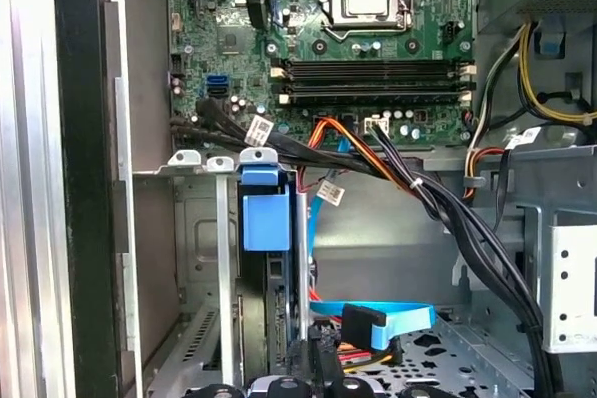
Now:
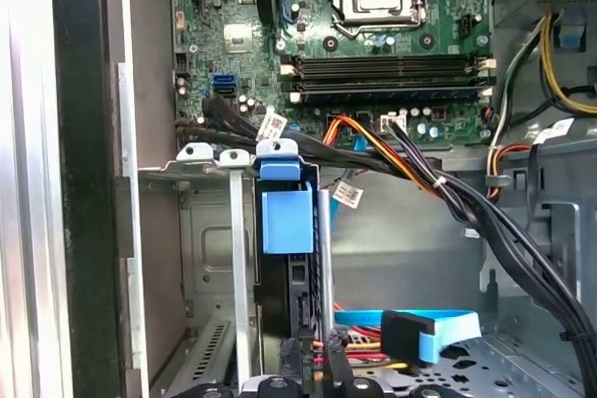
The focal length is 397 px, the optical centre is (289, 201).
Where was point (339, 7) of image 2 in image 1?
[328, 11]
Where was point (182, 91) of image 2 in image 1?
[177, 91]
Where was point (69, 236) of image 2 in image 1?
[71, 233]
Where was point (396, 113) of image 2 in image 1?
[380, 115]
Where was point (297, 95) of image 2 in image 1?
[286, 97]
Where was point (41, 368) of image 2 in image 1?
[43, 348]
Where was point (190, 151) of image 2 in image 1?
[180, 157]
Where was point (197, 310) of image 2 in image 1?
[189, 297]
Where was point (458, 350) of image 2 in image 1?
[432, 339]
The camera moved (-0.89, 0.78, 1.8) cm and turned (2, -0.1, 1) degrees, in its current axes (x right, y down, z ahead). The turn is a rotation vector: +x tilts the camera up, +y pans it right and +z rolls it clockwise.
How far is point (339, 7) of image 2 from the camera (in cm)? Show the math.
Same point in image 1: (328, 11)
Lens distortion: small
Without the rotation = (328, 11) rotated by (-2, 0.1, -1) degrees = (325, 27)
Shift in y = 27 - 7 = 20 px
Pixels from centre = 27 - 201 = -174 px
Depth = (focal length * move down - pixels from centre * move ahead) / shift = (397 * 0.78 - (-174) * 1.8) / 20 = (309.66 - (-313.2)) / 20 = 622.86 / 20 = 31.1 cm
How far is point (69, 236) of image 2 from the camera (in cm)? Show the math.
Same point in image 1: (71, 233)
Lens distortion: small
Without the rotation = (71, 233) rotated by (-2, 0.1, -1) degrees = (72, 251)
Shift in y = 251 - 236 = 15 px
Pixels from centre = 251 - 201 = 50 px
Depth = (focal length * move down - pixels from centre * move ahead) / shift = (397 * 0.78 - 50 * 1.8) / 15 = (309.66 - 90) / 15 = 219.66 / 15 = 14.6 cm
